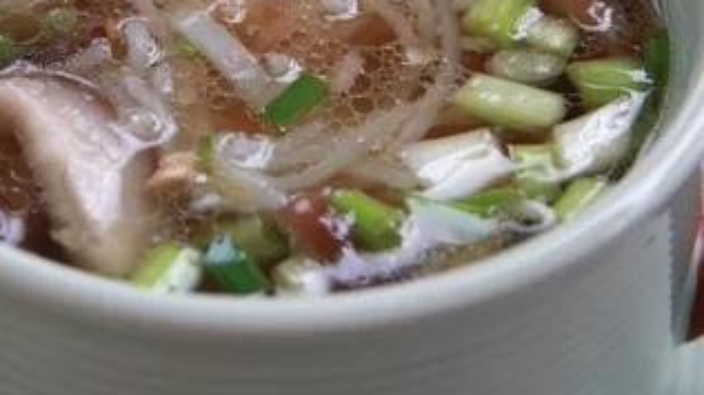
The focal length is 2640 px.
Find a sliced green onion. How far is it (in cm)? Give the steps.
Location: (509, 103)
Opposite edges: (456, 92), (562, 114)
Size in the image = sqrt((562 - 456)^2 + (114 - 92)^2) = 108 px
Physical size: about 1.3 cm
Distance = focal length * physical size / size in the image = 2640 * 1.3 / 108 = 31.8 cm
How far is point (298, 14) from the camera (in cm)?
33.0
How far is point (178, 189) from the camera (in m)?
0.299
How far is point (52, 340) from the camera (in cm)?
25.5
